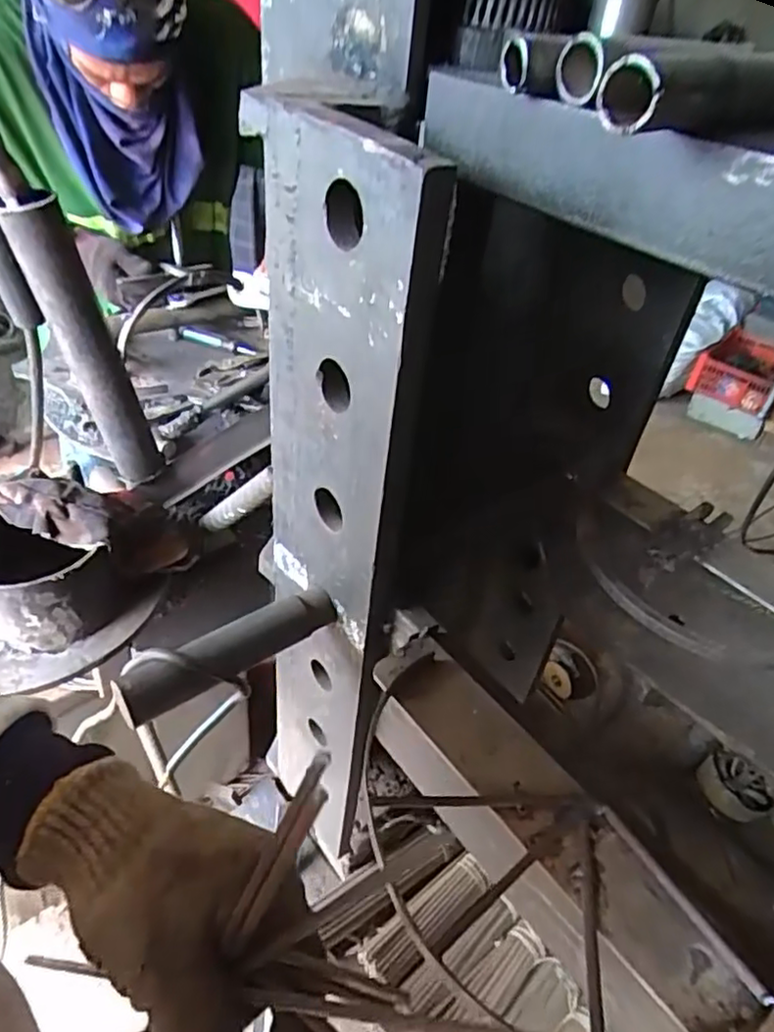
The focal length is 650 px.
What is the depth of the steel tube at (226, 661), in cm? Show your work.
Endpoints: (119, 703), (328, 596)
Real size ≈ 16.3 cm
Size in the image = √((328 - 119)² + (703 - 596)²) = 235 px
Distance from the camera = focal length · real size / size in the image = 650 · 16.3 / 235 = 45.1 cm
